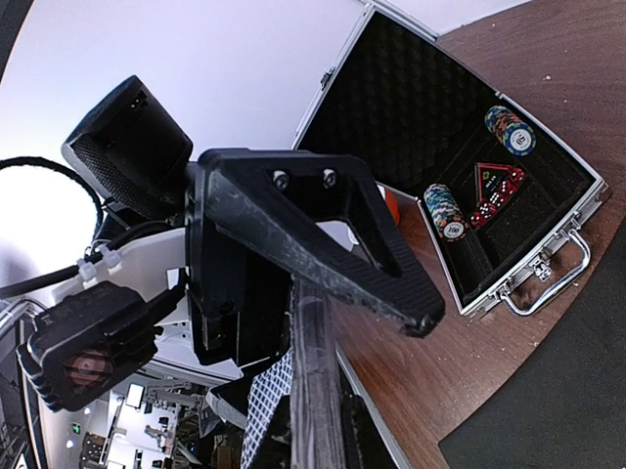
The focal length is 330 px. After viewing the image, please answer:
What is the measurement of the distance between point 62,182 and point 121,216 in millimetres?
640

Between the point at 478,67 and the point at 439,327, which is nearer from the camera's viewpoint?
the point at 439,327

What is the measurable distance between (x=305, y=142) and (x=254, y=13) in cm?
42.7

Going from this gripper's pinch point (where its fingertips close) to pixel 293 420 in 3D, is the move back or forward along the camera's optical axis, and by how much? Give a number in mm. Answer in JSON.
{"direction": "back", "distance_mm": 23}

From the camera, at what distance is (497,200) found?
1.146ft

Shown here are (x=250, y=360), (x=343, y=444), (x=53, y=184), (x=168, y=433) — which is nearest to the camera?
(x=343, y=444)

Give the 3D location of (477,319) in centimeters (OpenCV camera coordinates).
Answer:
(18.5, 10.1, 34.4)

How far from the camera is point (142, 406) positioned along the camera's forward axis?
330.3 cm

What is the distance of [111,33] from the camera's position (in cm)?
52.9

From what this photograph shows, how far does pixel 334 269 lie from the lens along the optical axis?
0.09m

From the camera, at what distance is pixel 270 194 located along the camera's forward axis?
99 mm

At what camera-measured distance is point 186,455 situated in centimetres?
275.1

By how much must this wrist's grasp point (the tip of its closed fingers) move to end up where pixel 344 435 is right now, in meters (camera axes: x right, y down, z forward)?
(0.005, -0.007, -0.025)

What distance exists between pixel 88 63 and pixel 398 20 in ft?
2.10

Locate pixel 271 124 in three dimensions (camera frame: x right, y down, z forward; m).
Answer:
(-0.098, -0.228, 0.676)

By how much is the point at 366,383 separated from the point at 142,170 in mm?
468

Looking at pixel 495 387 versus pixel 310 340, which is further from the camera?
pixel 495 387

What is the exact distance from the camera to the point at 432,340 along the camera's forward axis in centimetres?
40.0

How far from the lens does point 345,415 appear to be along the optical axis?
0.236 ft

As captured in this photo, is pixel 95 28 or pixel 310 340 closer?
pixel 310 340

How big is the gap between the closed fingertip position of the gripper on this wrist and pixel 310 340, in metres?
0.02

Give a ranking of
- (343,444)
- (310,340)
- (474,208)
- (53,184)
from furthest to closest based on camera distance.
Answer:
(53,184)
(474,208)
(310,340)
(343,444)

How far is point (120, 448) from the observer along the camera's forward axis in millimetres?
2913

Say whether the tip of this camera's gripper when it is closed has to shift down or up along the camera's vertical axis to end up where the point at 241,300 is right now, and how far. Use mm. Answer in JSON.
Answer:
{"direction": "up", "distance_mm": 25}

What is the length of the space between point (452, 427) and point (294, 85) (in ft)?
2.21

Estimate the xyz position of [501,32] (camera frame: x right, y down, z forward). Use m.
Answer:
(0.313, -0.340, 0.435)

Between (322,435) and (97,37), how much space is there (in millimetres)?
809
